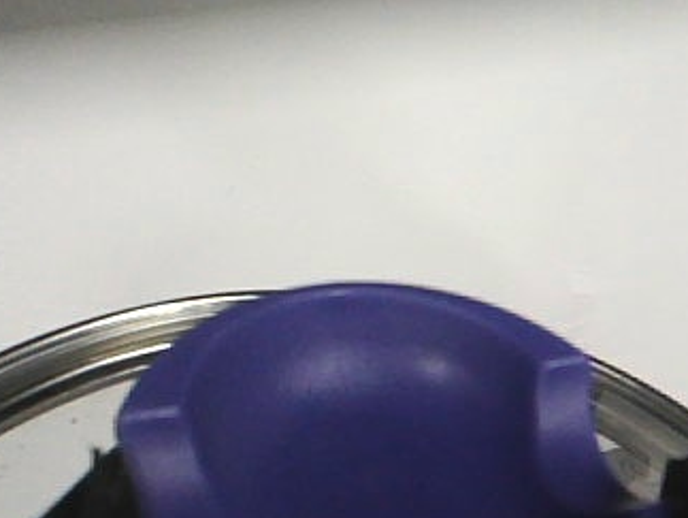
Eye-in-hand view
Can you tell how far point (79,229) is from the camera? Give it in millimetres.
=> That's 384 millimetres.
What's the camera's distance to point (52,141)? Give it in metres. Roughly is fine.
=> About 0.37 metres from the camera.
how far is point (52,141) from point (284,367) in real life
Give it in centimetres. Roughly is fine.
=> 26 centimetres
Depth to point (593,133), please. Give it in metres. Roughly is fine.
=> The camera is 0.45 metres from point (593,133).
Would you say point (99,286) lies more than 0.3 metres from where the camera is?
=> yes
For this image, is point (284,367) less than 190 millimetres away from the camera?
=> yes
